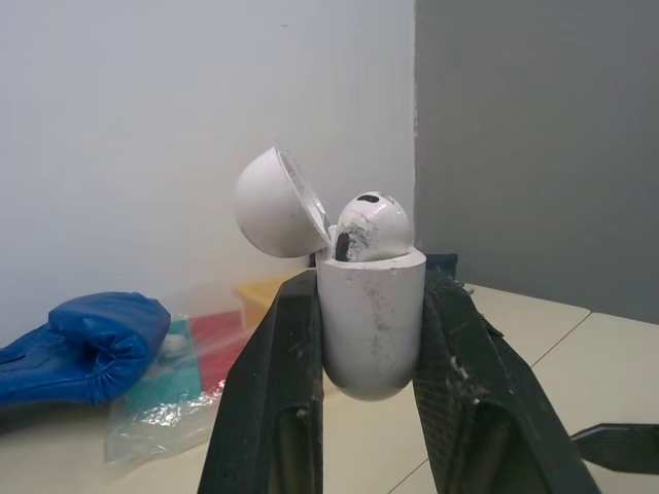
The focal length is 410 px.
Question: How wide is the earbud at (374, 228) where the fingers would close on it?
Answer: 1.5 cm

